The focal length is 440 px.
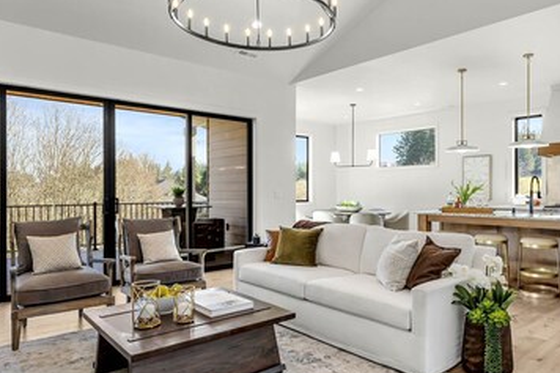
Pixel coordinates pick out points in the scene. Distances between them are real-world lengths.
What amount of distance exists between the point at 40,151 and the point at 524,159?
24.2ft

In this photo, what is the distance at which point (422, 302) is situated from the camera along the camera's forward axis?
2615mm

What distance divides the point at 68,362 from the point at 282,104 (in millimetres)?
5056

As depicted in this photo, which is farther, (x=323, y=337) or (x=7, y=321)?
(x=7, y=321)

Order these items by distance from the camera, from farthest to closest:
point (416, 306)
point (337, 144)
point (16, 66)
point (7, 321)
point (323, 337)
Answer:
point (337, 144) > point (16, 66) > point (7, 321) > point (323, 337) > point (416, 306)

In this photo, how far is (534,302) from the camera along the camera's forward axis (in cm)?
427

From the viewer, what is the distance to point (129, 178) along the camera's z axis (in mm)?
6058

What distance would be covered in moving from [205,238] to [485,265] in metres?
4.56

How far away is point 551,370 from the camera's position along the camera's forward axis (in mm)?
2689

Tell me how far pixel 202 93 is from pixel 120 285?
2.82 metres

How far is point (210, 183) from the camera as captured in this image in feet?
22.2

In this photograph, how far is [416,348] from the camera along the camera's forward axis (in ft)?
8.69

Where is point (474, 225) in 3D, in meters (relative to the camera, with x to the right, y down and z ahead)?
(2.60, 0.53, 5.50)

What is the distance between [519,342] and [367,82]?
4708 mm

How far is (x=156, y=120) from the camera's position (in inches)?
249

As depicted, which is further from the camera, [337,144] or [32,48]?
[337,144]

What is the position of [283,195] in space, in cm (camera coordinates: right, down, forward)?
(11, 17, 736)

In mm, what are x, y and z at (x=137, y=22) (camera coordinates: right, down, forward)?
(-1603, -1896, 5452)

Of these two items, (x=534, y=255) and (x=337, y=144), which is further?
(x=337, y=144)

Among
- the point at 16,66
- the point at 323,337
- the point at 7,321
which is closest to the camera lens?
the point at 323,337

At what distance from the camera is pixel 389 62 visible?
581 cm

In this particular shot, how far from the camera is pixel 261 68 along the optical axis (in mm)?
6797

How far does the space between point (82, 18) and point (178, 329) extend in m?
4.08
